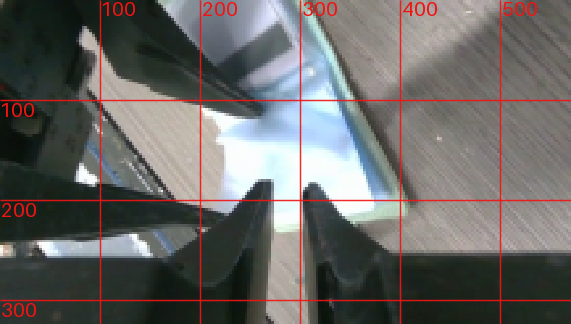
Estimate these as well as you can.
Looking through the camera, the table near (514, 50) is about 13.4 centimeters away.
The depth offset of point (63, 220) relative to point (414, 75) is -2.8 centimeters.
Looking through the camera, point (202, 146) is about 28.4 centimeters away.
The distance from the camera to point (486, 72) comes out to 14.3 centimeters.
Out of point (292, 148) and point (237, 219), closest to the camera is point (237, 219).
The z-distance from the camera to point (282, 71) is 19.8 centimeters.
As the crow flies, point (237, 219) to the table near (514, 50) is 10.6 centimeters.
